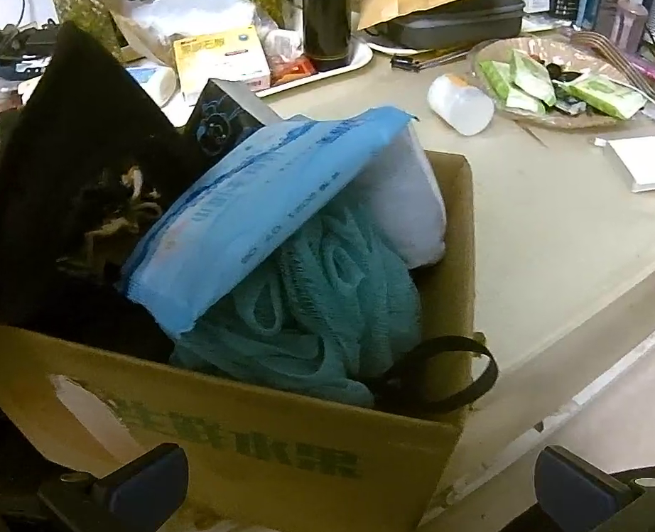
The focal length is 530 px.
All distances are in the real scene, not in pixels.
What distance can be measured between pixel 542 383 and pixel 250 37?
21.27 inches

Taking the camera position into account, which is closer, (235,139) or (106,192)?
(106,192)

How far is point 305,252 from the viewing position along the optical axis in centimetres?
19.0

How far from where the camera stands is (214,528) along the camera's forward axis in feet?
1.00

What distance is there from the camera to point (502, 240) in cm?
46.8

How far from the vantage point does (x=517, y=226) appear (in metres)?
0.48

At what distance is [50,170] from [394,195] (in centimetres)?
14.6

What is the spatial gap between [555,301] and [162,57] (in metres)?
0.56

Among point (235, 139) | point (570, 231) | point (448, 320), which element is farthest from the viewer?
point (570, 231)

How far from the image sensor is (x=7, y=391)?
234 mm

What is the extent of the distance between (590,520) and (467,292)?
12.3 cm

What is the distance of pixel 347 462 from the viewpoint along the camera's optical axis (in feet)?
0.64

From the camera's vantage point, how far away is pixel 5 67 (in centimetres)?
77.5

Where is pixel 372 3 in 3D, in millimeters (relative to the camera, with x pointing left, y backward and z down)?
(-56, -667, -362)

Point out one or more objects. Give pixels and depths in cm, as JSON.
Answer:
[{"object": "black strap", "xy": [442, 374], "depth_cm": 19.0}, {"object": "white cloth", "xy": [407, 211], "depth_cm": 24.4}, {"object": "table", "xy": [570, 232], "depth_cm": 47.5}, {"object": "blue plastic packet", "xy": [265, 197], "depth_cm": 18.9}, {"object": "teal knitted cloth", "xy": [328, 311], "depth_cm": 19.0}, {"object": "round black hat", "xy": [72, 147], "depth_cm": 18.2}]

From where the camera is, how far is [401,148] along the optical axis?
234mm

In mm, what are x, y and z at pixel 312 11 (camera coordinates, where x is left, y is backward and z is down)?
(23, -630, -328)

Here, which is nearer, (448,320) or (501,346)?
(448,320)
